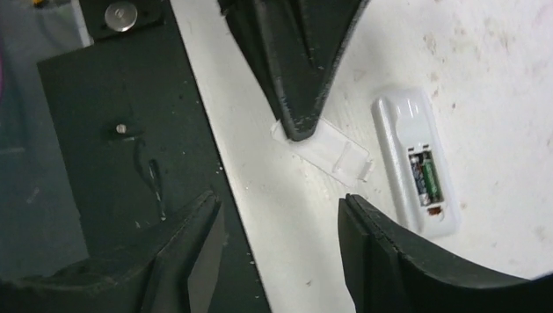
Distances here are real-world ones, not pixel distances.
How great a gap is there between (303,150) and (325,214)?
2.36 inches

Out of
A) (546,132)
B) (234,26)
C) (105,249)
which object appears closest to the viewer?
(234,26)

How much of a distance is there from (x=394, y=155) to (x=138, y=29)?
0.264 m

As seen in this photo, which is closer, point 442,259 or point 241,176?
point 442,259

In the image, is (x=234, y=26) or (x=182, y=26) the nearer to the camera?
(x=234, y=26)

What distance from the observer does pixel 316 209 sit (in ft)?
1.119

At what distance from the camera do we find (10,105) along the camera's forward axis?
1.154ft

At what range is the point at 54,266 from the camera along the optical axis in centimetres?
33.0

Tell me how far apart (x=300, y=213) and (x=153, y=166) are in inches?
5.41

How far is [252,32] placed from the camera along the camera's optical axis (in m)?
0.186

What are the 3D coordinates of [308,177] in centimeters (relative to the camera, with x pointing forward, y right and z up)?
(34.6, 2.9, -1.9)

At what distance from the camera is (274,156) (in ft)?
1.142

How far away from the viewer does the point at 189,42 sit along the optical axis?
363 millimetres

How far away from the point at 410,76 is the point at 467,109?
0.062 meters

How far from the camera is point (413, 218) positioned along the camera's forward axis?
0.324 m

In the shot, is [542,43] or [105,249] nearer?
[105,249]

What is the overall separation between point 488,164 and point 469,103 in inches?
2.39

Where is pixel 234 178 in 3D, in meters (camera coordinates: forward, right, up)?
(0.344, -0.037, -0.020)

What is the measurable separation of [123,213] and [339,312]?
0.678ft

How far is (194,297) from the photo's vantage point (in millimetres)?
108

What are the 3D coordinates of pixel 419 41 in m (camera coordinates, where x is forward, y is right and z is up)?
(0.366, 0.140, 0.112)

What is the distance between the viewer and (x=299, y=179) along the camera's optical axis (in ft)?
1.132

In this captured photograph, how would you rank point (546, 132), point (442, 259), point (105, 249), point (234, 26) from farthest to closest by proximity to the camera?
point (546, 132) > point (105, 249) > point (234, 26) > point (442, 259)
